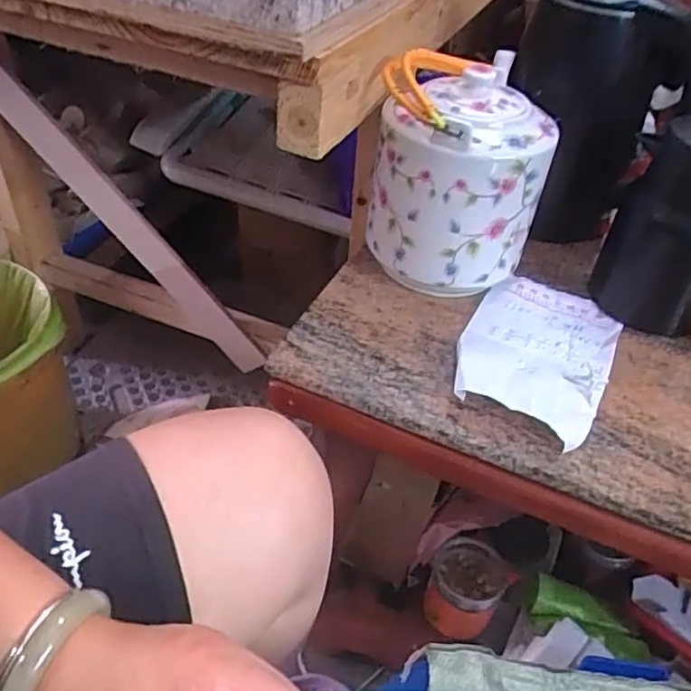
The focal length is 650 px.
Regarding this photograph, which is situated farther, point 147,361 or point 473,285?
point 147,361

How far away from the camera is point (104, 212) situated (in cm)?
90.5

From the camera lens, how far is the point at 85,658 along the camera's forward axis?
11.43 inches

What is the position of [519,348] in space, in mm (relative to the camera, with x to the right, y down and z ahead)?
(153, 3, 568)

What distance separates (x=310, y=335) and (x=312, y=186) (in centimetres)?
56.1

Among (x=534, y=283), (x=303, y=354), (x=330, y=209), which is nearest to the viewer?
(x=303, y=354)

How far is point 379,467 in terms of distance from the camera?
0.684 m

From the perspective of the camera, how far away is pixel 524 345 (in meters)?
0.573

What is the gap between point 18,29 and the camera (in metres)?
0.581

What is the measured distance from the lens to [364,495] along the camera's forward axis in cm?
71.9

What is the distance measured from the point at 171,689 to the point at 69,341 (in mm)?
1046

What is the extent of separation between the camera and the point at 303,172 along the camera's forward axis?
3.548ft

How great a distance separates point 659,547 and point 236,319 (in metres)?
0.676

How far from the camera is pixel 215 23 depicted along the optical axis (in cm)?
46.0

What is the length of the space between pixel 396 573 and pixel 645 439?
1.305ft

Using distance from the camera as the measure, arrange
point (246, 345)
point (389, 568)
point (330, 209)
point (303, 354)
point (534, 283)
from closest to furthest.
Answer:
1. point (303, 354)
2. point (534, 283)
3. point (389, 568)
4. point (246, 345)
5. point (330, 209)

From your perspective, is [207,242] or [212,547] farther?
[207,242]

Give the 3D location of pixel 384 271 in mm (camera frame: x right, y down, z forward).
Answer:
(38, -71, 622)

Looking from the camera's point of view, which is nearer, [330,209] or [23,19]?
[23,19]

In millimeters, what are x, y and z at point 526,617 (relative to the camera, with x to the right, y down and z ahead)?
(216, 323, 770)

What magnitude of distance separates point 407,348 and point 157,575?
275 mm

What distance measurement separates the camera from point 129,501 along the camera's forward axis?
0.414 m

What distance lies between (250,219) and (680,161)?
0.899 m
